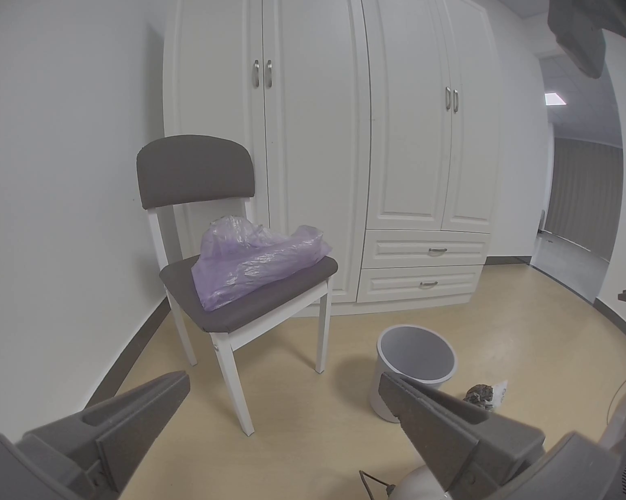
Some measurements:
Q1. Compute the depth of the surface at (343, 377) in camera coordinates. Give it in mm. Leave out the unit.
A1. 673

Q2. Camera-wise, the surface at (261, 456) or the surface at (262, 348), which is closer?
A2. surface at (261, 456)

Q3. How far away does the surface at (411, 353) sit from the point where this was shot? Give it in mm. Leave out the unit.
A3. 613

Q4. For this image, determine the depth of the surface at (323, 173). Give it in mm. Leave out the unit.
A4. 795

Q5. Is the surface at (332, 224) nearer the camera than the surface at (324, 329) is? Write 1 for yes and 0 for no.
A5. 0

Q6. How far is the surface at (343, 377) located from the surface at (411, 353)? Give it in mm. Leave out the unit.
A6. 253

